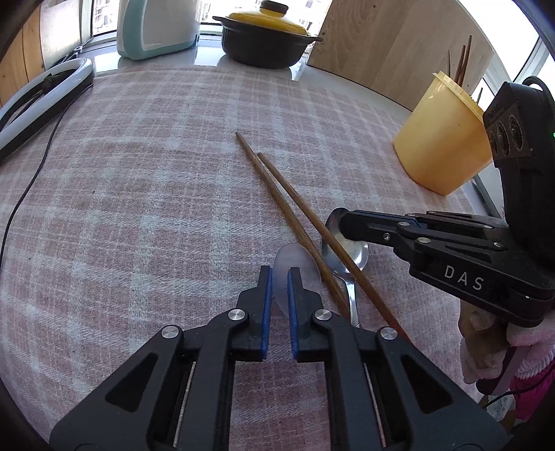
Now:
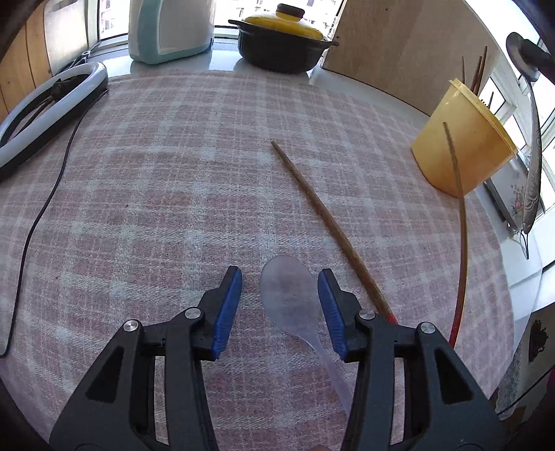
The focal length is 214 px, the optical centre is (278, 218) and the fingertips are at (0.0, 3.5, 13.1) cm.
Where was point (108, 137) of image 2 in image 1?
[86, 129]
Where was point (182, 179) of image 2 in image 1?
[146, 167]
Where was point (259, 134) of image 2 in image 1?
[226, 124]
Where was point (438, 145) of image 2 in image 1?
[421, 139]
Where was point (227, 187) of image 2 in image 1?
[186, 175]
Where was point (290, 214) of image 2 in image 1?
[247, 203]
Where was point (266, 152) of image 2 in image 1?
[230, 142]
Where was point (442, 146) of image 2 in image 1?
[425, 140]
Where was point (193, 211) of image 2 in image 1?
[151, 197]
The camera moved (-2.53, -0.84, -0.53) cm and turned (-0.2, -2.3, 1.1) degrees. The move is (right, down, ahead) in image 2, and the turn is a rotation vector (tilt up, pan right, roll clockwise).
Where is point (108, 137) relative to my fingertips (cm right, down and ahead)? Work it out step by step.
Match in image 1: (86, 129)
Lens distortion: too large to triangulate
Estimated depth ~ 15.0 cm
Right of the camera ~ -16.7 cm
Down from the camera ~ -8.0 cm
Offset = (right, down, depth) - fingertips = (-16.7, -8.0, 15.0) - (0.0, 3.5, 13.1) = (-16.7, -11.5, 1.9) cm
If I closed now, would that point be between the fingertips? no
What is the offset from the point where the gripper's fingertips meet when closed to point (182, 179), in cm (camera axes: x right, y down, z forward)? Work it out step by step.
Match in image 1: (146, 167)
Lens distortion: too large to triangulate
Estimated depth ~ 14.9 cm
Right of the camera ~ -7.2 cm
Down from the camera ~ -3.0 cm
Offset = (right, down, depth) - fingertips = (-7.2, -3.0, 14.9) - (0.0, 3.5, 13.1) = (-7.2, -6.5, 1.8) cm
If I closed now, would that point be between the fingertips? no
